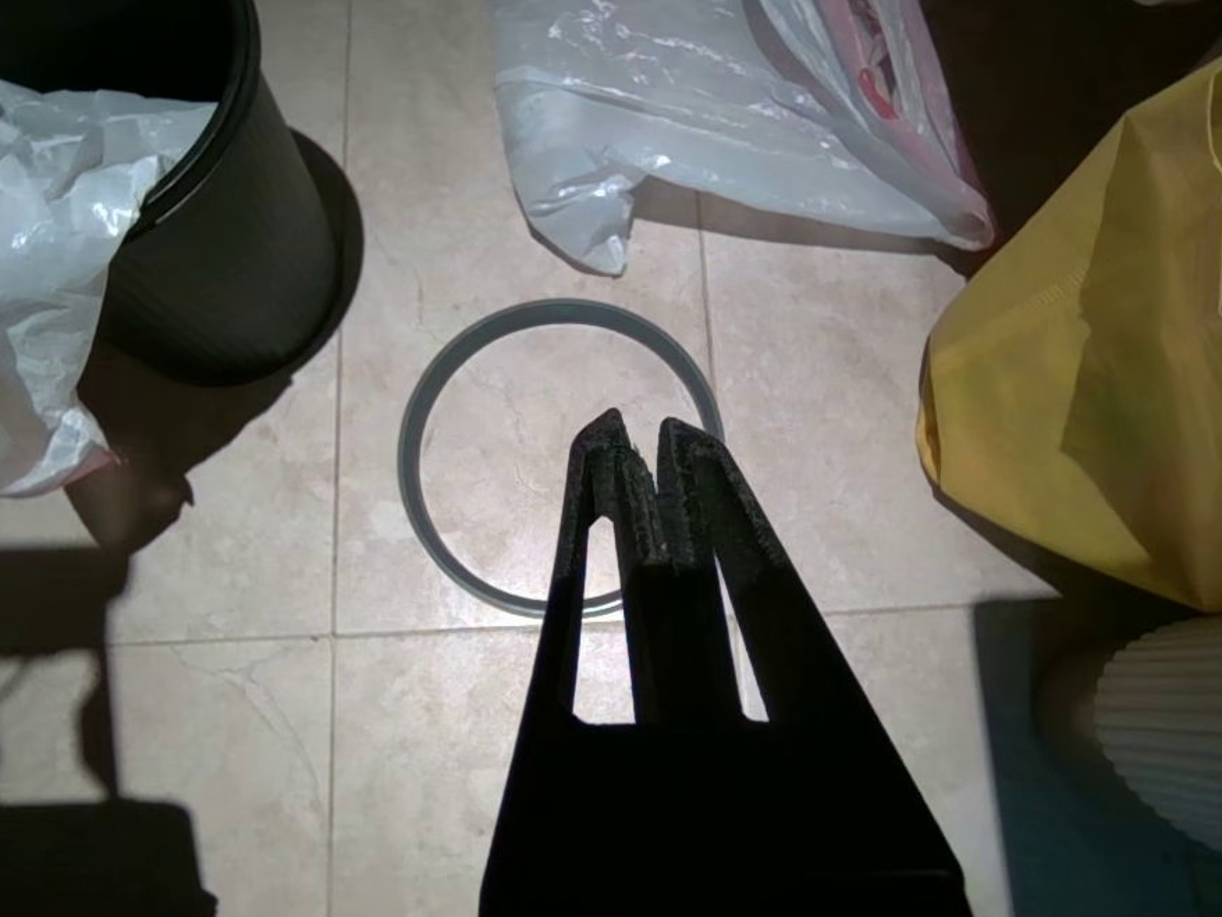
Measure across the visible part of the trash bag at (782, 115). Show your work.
Physical size ≈ 34.0 cm
Edge pixels: (503, 127), (949, 108)
Size in pixels = √((949 − 503)² + (127 − 108)²) = 446 px
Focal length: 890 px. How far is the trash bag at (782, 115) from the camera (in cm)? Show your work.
Distance from the camera = focal length × physical size / size in pixels = 890 × 34.0 / 446 = 67.8 cm
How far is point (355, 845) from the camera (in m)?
0.631
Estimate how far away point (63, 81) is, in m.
0.623
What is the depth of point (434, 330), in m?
0.715
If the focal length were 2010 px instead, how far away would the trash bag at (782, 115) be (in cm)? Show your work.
Distance from the camera = focal length × physical size / size in pixels = 2010 × 34.0 / 446 = 153.2 cm
